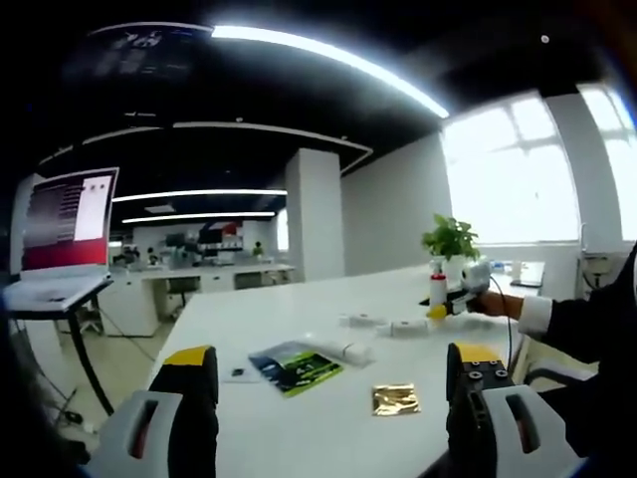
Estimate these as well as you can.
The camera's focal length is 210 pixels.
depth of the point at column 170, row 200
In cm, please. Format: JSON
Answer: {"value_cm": 438.8}
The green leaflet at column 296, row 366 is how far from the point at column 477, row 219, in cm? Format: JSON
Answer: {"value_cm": 251.8}
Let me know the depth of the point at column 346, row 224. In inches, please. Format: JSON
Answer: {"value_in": 181.1}
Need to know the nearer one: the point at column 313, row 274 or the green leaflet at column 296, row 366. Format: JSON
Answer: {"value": "green leaflet at column 296, row 366"}
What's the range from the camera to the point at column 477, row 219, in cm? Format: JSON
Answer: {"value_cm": 199.7}
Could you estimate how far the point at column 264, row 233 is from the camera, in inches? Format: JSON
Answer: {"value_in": 217.8}
